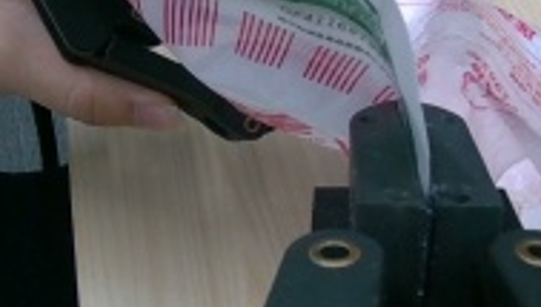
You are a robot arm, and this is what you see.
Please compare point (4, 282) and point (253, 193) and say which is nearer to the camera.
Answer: point (253, 193)
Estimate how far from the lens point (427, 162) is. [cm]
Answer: 8.8 cm
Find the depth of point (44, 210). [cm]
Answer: 42.7 cm
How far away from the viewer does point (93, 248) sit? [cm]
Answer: 27.4 cm
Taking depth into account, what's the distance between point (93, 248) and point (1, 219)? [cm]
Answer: 17.7 cm
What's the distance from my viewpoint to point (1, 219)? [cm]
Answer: 42.3 cm
